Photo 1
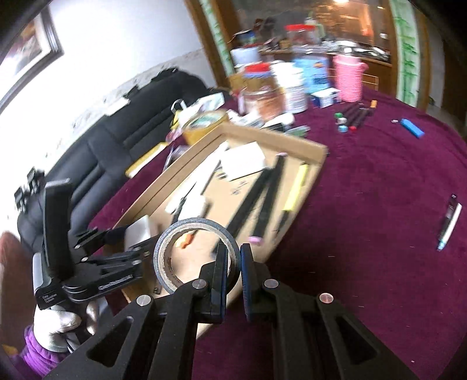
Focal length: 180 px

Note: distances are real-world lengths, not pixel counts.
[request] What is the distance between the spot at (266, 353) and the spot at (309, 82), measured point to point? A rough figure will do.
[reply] roughly 54 cm
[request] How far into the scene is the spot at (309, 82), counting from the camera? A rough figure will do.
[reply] roughly 36 cm
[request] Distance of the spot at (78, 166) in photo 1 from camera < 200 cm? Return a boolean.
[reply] true
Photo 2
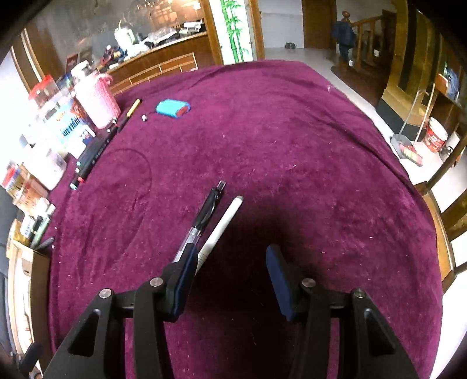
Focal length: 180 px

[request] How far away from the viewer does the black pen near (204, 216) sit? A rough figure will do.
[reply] roughly 17 cm
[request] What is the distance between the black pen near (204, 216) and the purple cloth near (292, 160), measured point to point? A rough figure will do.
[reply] roughly 11 cm
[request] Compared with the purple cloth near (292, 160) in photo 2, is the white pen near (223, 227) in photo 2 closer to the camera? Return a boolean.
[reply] true
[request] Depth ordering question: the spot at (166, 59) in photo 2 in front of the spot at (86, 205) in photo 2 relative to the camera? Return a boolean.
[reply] false
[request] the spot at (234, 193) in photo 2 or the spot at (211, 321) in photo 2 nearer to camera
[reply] the spot at (211, 321) in photo 2
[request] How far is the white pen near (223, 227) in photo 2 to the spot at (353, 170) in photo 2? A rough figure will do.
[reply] roughly 16 cm
